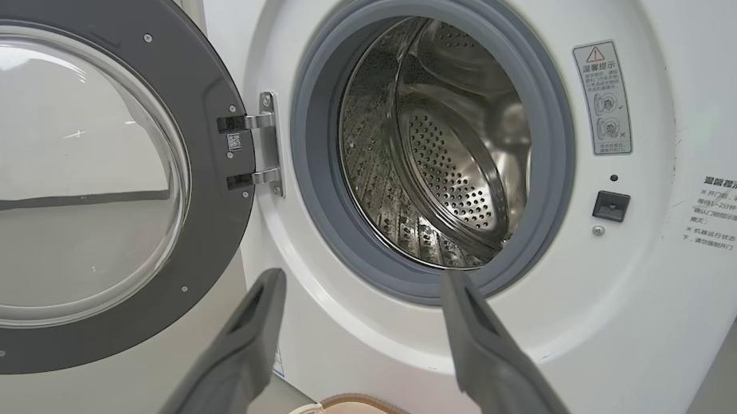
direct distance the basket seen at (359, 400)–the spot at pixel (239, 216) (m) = 0.315
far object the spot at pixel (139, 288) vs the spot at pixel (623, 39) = spot at pixel (139, 288)
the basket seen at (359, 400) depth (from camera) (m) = 0.538
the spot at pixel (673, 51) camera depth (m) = 0.264
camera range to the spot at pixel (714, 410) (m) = 0.693
